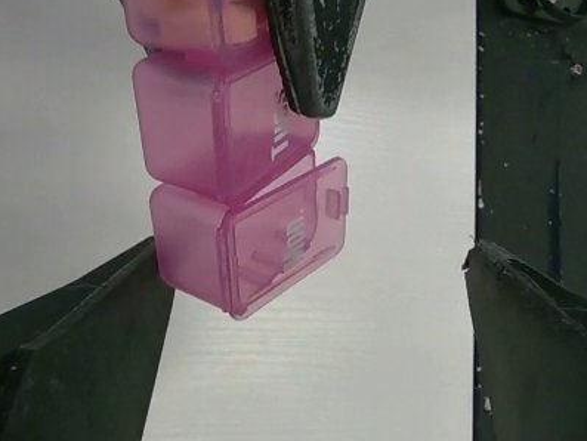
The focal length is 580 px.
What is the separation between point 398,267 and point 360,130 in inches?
3.23

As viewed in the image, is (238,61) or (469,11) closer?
(238,61)

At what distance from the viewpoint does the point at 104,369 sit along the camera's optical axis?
4.10 inches

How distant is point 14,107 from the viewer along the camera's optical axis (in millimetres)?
270

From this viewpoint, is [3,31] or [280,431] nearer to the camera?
[3,31]

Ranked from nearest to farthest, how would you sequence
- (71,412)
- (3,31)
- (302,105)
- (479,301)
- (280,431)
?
(71,412)
(302,105)
(479,301)
(3,31)
(280,431)

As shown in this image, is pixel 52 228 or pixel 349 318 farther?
pixel 349 318

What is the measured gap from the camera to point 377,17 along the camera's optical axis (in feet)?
1.12

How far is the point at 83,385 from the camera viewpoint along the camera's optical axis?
0.315ft

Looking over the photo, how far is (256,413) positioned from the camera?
11.92 inches

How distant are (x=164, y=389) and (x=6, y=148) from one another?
13.6 cm

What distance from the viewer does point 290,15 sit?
97 mm

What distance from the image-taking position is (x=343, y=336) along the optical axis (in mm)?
322

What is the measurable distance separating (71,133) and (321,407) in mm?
190

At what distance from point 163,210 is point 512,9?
0.33 m

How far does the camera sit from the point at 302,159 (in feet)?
0.41

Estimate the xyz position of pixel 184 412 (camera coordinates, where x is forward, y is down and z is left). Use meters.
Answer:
(0.290, 0.093, 0.053)

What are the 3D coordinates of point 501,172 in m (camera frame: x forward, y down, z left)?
(0.364, -0.031, -0.134)

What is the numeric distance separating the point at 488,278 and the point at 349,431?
218 millimetres

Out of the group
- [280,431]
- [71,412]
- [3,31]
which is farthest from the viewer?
[280,431]

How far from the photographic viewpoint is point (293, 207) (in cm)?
12.6

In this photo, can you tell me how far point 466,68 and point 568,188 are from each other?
0.11 meters

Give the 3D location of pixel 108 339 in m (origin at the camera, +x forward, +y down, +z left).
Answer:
(0.106, 0.021, 0.033)
